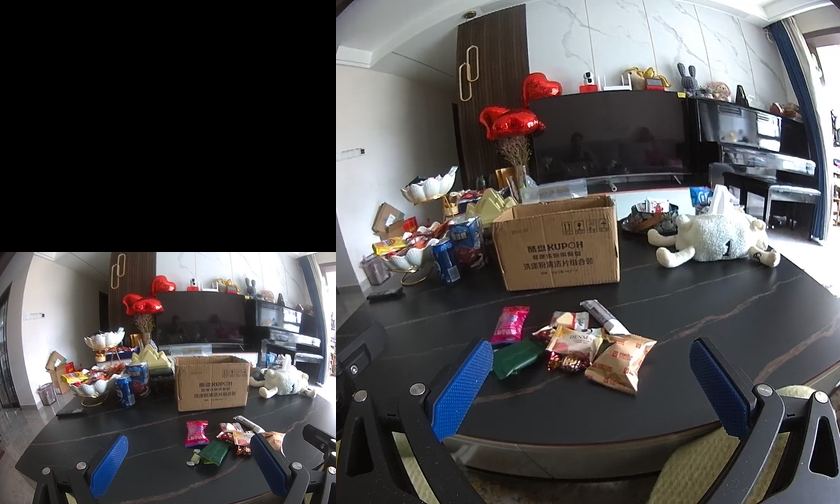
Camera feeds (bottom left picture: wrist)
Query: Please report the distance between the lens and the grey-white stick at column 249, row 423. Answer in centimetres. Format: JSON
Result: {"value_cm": 37.9}
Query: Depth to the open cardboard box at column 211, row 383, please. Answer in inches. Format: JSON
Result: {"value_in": 17.1}
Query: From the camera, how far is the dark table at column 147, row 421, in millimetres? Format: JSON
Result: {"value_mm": 432}
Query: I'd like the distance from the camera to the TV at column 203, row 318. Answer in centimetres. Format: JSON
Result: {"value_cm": 169.7}
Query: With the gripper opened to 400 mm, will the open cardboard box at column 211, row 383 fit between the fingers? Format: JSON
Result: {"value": true}
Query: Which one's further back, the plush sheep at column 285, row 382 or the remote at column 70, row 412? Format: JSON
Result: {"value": "plush sheep"}
